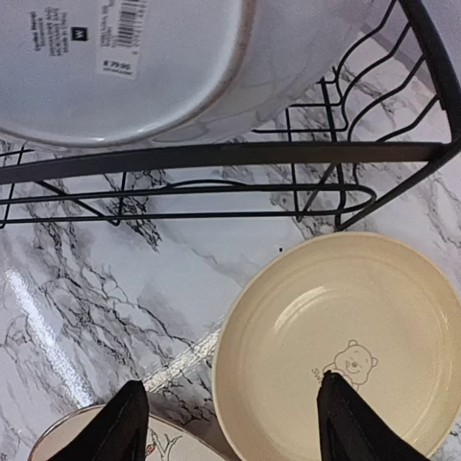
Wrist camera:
Question: Considering only the image's vertical axis, to reach the rack at (x=1, y=180), which way does the sticker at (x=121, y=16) need to move?
Answer: down

Question: Taking the rack at (x=1, y=180) as reference, does the sticker lie to the right or left of it in the picture?
Answer: right

Question: Toward the sticker: must the pale yellow plate at (x=353, y=304) shift left or right in the frame?
Answer: left

Question: Against the rack at (x=1, y=180), is the pale yellow plate at (x=353, y=304) down or up in the picture?
Answer: down

